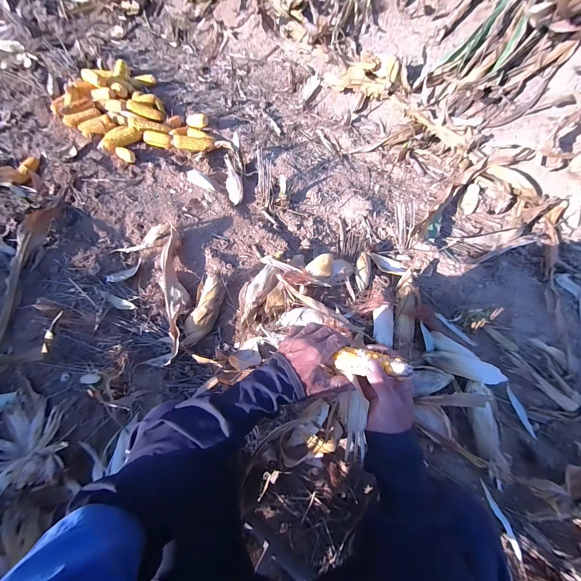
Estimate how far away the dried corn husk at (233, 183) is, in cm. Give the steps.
Endpoints: (228, 154), (235, 205)
Physical size ≈ 22.3 cm
Size in the image = √((235 - 228)² + (205 - 154)²) = 51 px
Focal length ≈ 260 px
Distance = focal length · physical size / size in the image = 260 · 22.3 / 51 = 113.7 cm
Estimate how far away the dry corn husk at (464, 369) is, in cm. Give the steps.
Endpoints: (423, 354), (507, 379)
Physical size ≈ 24.9 cm
Size in the image = √((507 - 423)² + (379 - 354)²) = 88 px
Distance = focal length · physical size / size in the image = 260 · 24.9 / 88 = 73.6 cm
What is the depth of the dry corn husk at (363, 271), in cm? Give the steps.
Endpoints: (363, 251), (363, 290)
Physical size ≈ 14.0 cm
Size in the image = 290 - 251 = 39 px
Distance = focal length · physical size / size in the image = 260 · 14.0 / 39 = 93.3 cm
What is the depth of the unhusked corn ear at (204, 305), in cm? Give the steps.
Endpoints: (217, 274), (189, 346)
Physical size ≈ 25.0 cm
Size in the image = √((217 - 189)² + (346 - 274)²) = 77 px
Distance = focal length · physical size / size in the image = 260 · 25.0 / 77 = 84.4 cm
